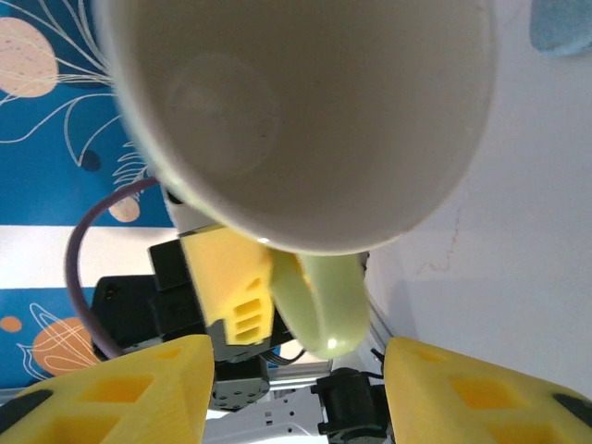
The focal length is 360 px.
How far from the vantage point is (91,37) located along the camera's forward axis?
1.695ft

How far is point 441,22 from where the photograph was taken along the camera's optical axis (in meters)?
0.093

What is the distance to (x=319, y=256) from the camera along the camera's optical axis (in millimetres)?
90

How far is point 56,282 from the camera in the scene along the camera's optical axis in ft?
2.137

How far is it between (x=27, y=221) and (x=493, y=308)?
696 mm

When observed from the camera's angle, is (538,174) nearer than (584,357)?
No

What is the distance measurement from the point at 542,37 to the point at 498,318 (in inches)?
10.37

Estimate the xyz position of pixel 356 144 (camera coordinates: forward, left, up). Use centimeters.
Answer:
(11.5, -2.0, 2.4)

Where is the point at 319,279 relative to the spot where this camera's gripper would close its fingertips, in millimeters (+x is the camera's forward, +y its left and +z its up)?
(-4, -5, 19)

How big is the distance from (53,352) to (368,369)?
0.611 meters

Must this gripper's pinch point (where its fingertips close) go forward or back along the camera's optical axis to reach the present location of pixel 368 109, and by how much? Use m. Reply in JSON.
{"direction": "forward", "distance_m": 0.021}

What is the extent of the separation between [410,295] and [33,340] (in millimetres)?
697

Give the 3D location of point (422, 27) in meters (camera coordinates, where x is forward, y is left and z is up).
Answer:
(0.098, -0.035, 0.053)

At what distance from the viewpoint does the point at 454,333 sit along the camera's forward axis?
1.440ft

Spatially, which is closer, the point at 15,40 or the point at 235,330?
the point at 235,330

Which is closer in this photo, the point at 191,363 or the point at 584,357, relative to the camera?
the point at 191,363

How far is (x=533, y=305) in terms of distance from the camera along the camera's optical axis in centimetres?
33.3

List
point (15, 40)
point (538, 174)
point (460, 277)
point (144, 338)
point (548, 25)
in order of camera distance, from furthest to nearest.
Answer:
1. point (15, 40)
2. point (460, 277)
3. point (538, 174)
4. point (548, 25)
5. point (144, 338)

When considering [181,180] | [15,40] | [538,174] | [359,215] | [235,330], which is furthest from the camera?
[15,40]

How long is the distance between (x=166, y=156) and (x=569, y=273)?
35.1 cm

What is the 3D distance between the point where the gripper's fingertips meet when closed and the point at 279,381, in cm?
72.9

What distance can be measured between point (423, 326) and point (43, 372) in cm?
73.2

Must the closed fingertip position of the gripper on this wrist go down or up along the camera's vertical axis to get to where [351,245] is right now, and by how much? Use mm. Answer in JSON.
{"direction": "up", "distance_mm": 29}

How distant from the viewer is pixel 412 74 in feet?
0.336

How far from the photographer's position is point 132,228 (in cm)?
64.0

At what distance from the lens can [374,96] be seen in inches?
4.48

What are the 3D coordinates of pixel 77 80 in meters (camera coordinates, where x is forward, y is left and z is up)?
(0.534, 0.322, 0.211)
